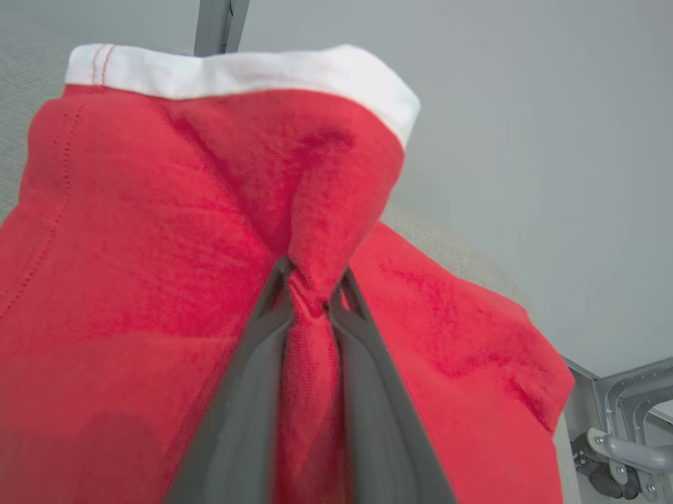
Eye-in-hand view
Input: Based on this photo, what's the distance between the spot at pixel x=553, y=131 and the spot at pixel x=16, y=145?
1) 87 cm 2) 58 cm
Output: 2
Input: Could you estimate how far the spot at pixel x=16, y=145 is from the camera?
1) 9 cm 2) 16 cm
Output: 2
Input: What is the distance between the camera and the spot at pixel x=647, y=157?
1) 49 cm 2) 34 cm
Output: 1
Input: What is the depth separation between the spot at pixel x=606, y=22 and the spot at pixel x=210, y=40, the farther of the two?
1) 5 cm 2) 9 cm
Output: 2
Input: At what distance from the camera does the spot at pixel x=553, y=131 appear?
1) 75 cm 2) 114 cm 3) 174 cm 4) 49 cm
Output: 4
